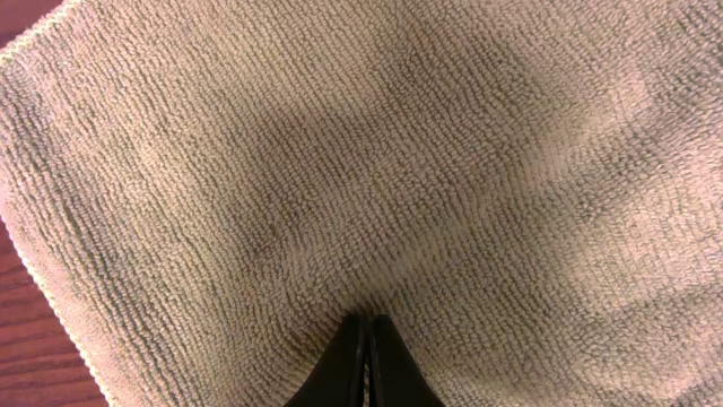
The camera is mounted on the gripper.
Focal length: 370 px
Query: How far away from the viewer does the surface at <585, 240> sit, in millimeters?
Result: Approximately 90 mm
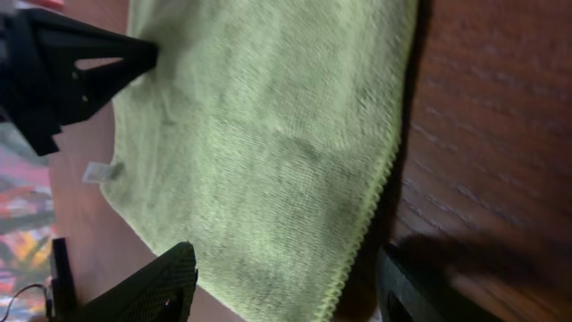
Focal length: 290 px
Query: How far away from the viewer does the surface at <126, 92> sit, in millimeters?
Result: Approximately 301 mm
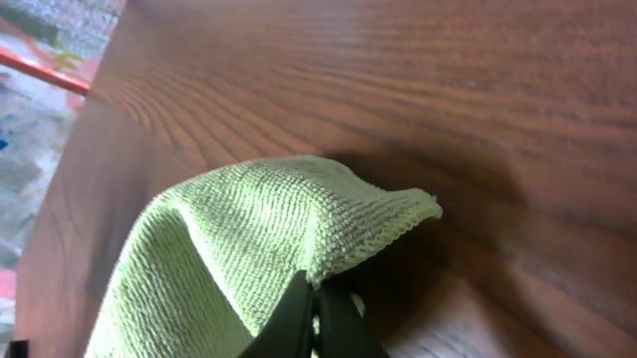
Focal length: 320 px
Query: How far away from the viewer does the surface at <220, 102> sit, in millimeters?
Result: Approximately 272 mm
